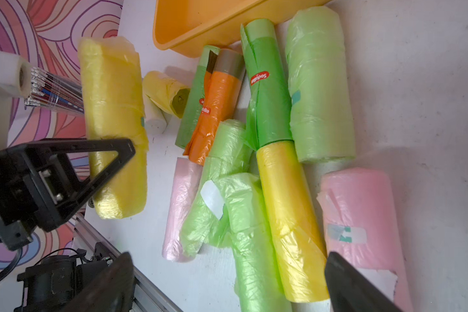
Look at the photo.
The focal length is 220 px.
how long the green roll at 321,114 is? 13.6 cm.
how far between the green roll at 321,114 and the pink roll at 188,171 18.6 cm.
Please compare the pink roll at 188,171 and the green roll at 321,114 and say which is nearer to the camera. The green roll.
